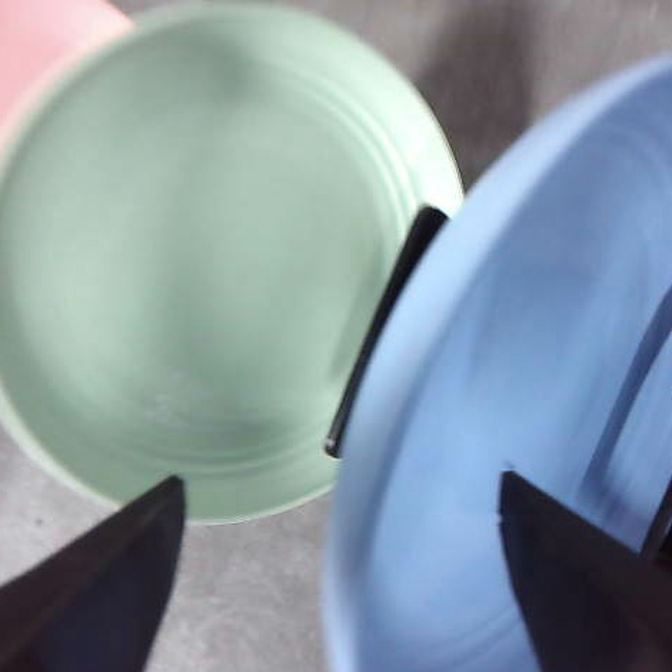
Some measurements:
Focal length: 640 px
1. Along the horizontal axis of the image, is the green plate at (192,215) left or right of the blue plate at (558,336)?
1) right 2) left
2) left
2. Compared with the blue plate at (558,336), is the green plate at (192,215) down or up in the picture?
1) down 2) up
2) up
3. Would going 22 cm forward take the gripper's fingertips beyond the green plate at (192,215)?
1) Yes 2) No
1) Yes
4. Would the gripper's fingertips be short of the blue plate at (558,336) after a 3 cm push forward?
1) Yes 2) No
1) Yes
